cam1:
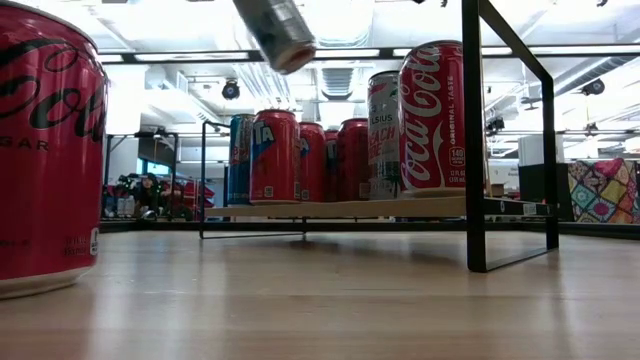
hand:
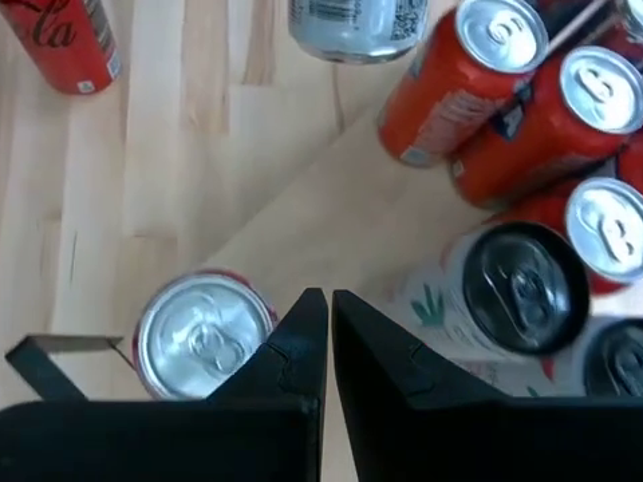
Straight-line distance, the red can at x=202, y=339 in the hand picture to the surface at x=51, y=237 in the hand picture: 226 mm.
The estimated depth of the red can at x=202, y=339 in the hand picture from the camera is 176 mm.
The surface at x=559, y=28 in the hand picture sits 283 mm from the camera.
